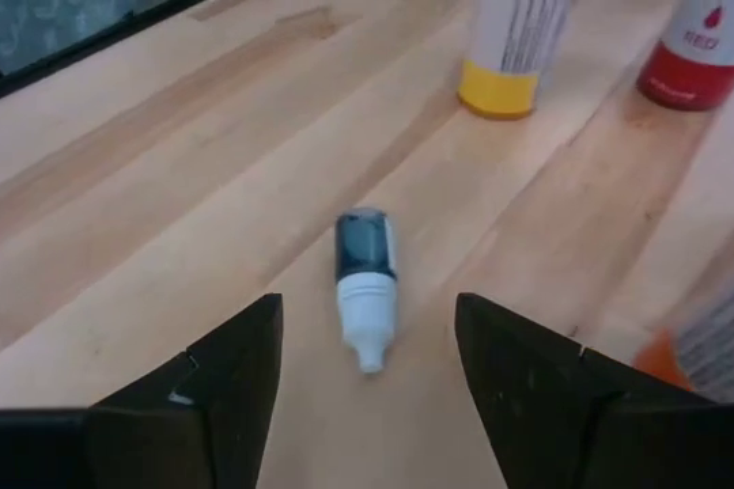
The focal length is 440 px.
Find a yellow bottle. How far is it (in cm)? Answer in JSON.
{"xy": [509, 55], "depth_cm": 16.9}
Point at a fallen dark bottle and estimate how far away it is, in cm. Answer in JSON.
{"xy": [364, 284], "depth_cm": 12.4}
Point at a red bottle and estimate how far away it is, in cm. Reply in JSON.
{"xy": [710, 55], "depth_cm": 16.9}
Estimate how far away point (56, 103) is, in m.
0.216
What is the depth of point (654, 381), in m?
0.064
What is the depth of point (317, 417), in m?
0.118
